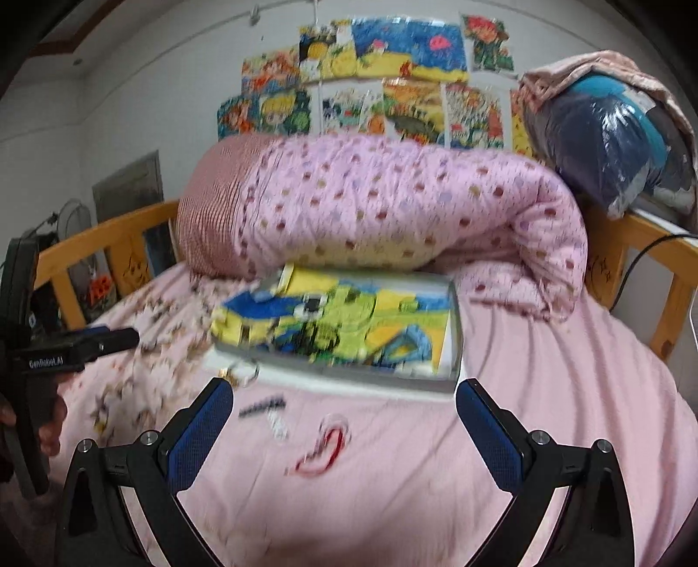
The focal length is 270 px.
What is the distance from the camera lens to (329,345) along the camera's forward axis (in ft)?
1.237

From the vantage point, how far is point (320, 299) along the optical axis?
492 mm

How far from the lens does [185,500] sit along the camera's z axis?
0.541 feet

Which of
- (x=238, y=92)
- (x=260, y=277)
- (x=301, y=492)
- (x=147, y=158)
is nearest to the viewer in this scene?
(x=301, y=492)

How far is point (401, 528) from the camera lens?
0.498 feet

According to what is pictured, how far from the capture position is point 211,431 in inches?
3.23

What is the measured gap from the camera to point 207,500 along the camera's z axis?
0.559 feet

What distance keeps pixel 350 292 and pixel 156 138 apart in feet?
5.184

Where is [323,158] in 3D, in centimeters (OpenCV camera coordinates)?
(-4.4, -30.4, 50.3)

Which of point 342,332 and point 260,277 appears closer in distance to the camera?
point 342,332

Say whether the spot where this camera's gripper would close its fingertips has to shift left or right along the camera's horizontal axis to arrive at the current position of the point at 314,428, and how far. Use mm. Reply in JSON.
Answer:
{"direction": "left", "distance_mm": 32}

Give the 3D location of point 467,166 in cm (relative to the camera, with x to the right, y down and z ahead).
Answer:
(20.1, -22.5, 36.6)

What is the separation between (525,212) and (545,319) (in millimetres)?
181

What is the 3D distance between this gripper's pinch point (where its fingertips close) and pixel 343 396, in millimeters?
180

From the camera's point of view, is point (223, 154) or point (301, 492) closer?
point (301, 492)

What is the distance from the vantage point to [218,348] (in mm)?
368

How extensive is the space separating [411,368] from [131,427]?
13.88 inches

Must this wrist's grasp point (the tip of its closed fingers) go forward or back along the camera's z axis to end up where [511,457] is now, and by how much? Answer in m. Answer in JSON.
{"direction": "back", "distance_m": 0.071}

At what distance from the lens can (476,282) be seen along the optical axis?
1.452ft

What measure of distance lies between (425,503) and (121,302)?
2.118 feet

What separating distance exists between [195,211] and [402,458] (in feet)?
2.087

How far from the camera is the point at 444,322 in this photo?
40.4 cm

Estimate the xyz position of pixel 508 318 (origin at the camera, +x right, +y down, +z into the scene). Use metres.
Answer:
(0.268, 0.024, 0.380)

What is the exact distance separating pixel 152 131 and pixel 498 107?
6.086 ft

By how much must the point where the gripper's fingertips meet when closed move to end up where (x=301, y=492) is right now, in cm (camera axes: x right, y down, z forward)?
(-3.8, 12.8, 6.1)

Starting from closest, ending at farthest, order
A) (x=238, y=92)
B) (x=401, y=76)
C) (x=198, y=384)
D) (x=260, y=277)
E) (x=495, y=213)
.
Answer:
(x=198, y=384)
(x=495, y=213)
(x=260, y=277)
(x=401, y=76)
(x=238, y=92)
